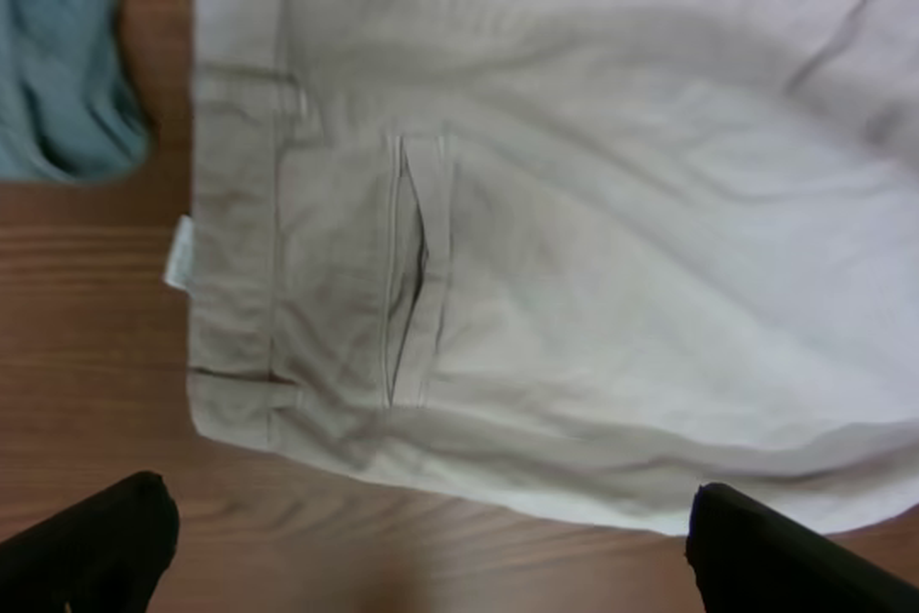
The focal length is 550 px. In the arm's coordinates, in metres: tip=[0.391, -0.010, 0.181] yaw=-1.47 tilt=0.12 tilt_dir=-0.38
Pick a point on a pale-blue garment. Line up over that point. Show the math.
Pale-blue garment: pixel (12, 108)
Going straight down, the gripper lands at: (411, 245)
Error right in the picture ≈ -0.146 m
Error up in the picture ≈ 0.063 m
Picture right, in the arm's axes = (cos(yaw), sin(yaw)) = (cos(-1.47), sin(-1.47)) = (0.101, -0.995)
Picture up, in the arm's axes = (-sin(yaw), cos(yaw)) = (0.995, 0.101)
Move = error right × picture right + error up × picture up = -0.146 × (0.101, -0.995) + 0.063 × (0.995, 0.101) = (0.048, 0.152) m
Goal = tip + move = (0.391, -0.010) + (0.048, 0.152) = (0.439, 0.142) m
Length of the move = √(0.048² + 0.152²) = 0.159 m
Lined up already (within 0.02 m)? 0.159 ≥ 0.02, so no
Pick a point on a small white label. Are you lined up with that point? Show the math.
Small white label: pixel (179, 264)
Going straight down, the gripper lands at: (411, 245)
Error right in the picture ≈ -0.112 m
Error up in the picture ≈ -0.009 m
Picture right, in the arm's axes = (cos(yaw), sin(yaw)) = (cos(-1.47), sin(-1.47)) = (0.101, -0.995)
Picture up, in the arm's axes = (-sin(yaw), cos(yaw)) = (0.995, 0.101)
Move = error right × picture right + error up × picture up = -0.112 × (0.101, -0.995) + (-0.009) × (0.995, 0.101) = (-0.020, 0.111) m
Goal = tip + move = (0.391, -0.010) + (-0.020, 0.111) = (0.371, 0.101) m
Length of the move = √((-0.020)² + 0.111²) = 0.113 m
Lined up (within 0.02 m)? 0.113 ≥ 0.02, so no
